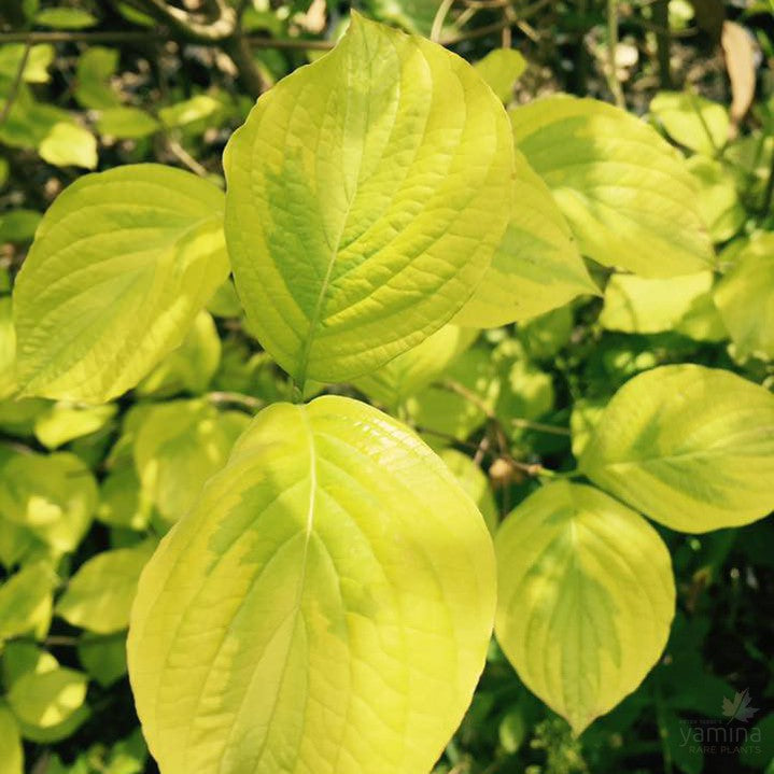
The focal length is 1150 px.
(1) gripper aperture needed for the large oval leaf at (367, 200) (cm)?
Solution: I'd say 7.1 centimetres.
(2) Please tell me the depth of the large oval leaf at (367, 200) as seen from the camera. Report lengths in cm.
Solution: Roughly 28.9 centimetres.
